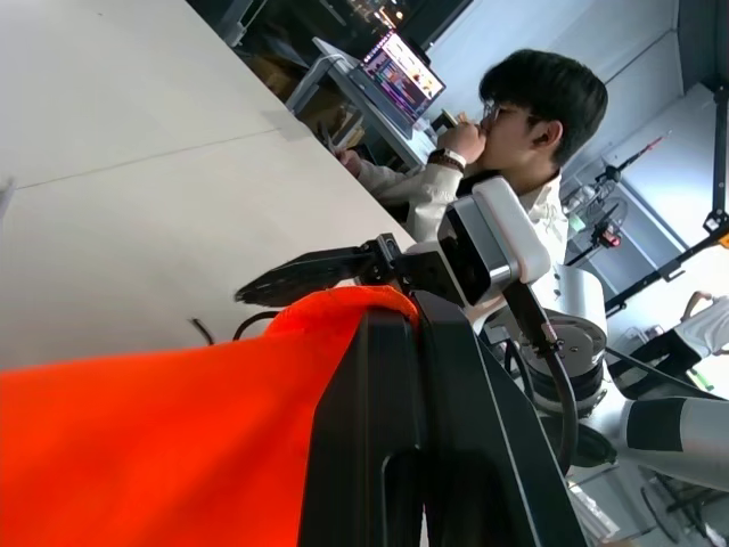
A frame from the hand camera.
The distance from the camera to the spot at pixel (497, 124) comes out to eight hundred ninety-two millimetres.
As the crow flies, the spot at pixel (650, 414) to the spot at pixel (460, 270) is two hundred forty-seven millimetres.
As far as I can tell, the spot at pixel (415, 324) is eighty-five millimetres from the camera.
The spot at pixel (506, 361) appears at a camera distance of three hundred five millimetres.
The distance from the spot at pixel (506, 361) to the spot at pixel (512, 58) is seven hundred sixty millimetres.
